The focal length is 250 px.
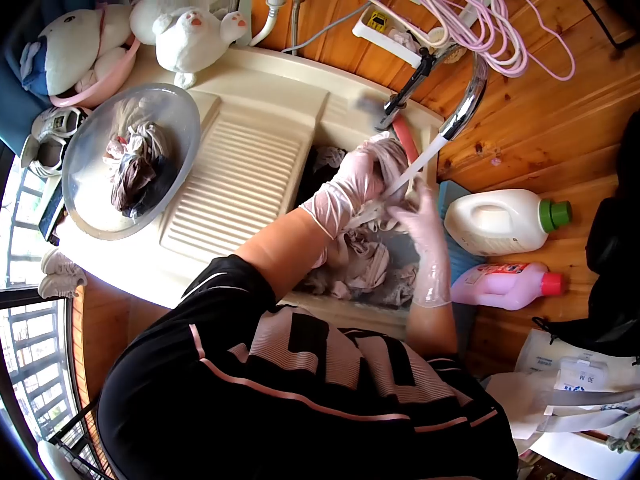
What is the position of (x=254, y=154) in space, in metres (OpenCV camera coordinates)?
(-0.140, -0.181, 0.487)

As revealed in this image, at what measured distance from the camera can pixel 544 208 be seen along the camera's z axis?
0.287 m

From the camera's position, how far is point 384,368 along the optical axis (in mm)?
208

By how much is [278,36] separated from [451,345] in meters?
0.717

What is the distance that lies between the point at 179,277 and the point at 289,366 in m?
0.326

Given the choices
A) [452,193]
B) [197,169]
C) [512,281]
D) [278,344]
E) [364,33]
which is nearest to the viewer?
[278,344]

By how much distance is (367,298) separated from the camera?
62.2cm

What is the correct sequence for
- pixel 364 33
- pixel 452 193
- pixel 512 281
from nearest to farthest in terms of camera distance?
1. pixel 364 33
2. pixel 512 281
3. pixel 452 193

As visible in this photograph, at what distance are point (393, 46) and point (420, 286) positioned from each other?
415mm

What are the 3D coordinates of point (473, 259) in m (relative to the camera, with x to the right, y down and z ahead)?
(0.370, 0.049, 0.509)

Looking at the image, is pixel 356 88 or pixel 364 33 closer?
pixel 364 33

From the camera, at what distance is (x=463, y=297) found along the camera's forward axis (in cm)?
42.7

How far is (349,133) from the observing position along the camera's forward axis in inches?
21.70

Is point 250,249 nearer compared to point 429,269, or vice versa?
point 250,249

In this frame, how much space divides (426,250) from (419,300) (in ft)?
0.286

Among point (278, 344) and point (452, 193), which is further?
point (452, 193)

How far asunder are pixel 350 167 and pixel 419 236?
158 mm

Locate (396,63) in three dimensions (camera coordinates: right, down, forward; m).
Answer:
(0.168, -0.396, 0.428)

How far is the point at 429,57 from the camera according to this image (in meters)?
0.288

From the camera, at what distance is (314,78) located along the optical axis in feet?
1.675

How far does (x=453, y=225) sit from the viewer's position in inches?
17.92

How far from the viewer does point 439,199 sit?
51.1 centimetres

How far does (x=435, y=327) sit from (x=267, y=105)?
1.857ft
